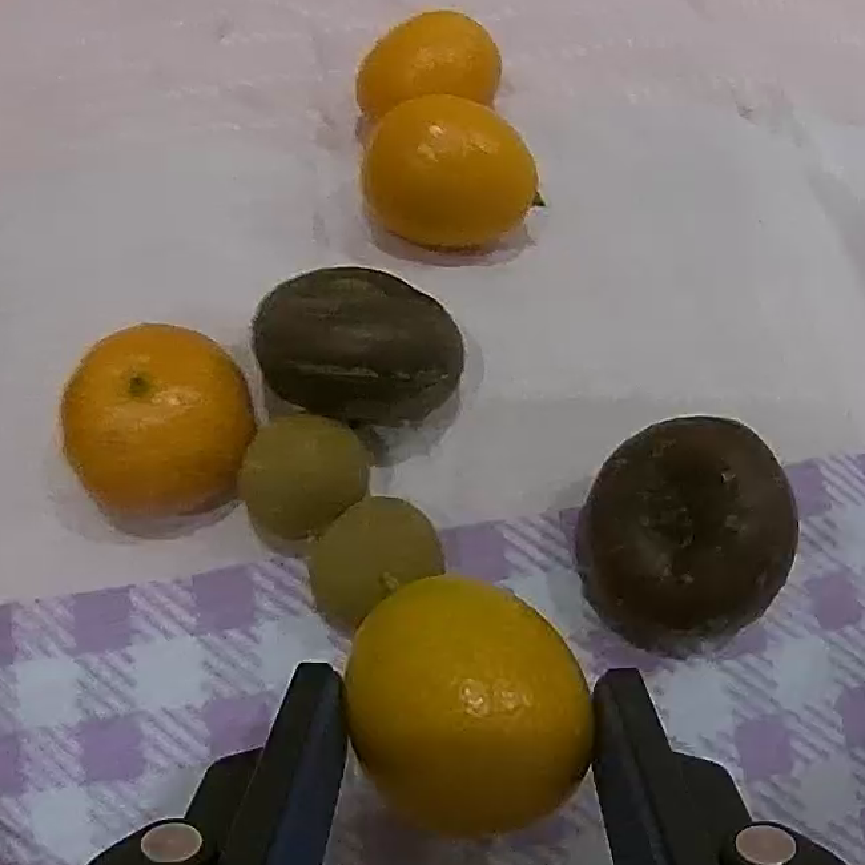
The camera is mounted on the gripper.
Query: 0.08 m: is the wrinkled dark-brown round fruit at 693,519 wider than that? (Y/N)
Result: N
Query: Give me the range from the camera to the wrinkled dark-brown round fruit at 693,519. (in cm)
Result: 14.2 cm
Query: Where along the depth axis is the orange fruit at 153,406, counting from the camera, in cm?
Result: 13.9 cm
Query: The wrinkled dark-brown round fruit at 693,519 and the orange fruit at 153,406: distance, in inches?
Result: 3.9 in
